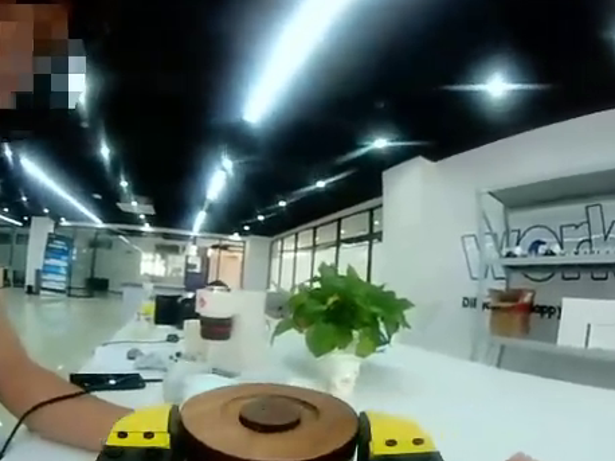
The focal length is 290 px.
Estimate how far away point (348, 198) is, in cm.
482.2
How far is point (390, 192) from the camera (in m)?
3.407
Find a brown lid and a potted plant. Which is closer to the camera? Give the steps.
Brown lid: pixel (266, 446), depth ≈ 8.1 cm
Potted plant: pixel (347, 316), depth ≈ 69.2 cm
Comparison: 8.1 < 69.2
Answer: brown lid
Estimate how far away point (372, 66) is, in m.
1.885
